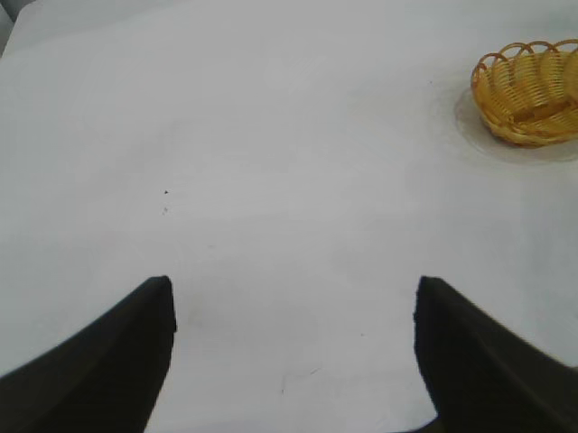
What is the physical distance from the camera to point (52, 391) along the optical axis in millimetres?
69

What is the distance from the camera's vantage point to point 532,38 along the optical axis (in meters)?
0.549

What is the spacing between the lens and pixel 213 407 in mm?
329

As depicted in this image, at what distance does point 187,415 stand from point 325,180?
22.8 centimetres

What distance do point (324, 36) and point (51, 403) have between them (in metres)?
0.556

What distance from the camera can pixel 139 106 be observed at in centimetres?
50.5

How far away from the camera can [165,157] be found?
463 mm

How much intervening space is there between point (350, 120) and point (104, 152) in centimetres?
25.2

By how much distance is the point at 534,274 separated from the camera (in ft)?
1.233

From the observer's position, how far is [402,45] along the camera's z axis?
552 millimetres

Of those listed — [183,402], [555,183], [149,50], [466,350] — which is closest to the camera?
[466,350]

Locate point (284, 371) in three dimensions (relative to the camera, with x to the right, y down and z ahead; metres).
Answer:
(-0.008, 0.122, 0.341)

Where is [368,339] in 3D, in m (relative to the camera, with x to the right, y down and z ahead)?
(0.055, 0.102, 0.352)

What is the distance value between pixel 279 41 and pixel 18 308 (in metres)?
0.393

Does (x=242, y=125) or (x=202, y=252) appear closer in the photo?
(x=202, y=252)

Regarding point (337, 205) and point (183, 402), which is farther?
point (337, 205)

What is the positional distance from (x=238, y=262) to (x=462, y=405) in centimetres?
30.5

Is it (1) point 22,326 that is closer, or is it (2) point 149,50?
(1) point 22,326

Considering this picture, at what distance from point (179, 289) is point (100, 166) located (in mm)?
163

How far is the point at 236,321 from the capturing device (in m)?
0.364

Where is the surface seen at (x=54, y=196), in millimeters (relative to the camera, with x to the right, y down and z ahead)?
(-226, -8, 441)

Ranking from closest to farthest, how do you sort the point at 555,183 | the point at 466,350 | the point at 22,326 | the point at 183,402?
the point at 466,350, the point at 183,402, the point at 22,326, the point at 555,183

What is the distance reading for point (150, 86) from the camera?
524mm
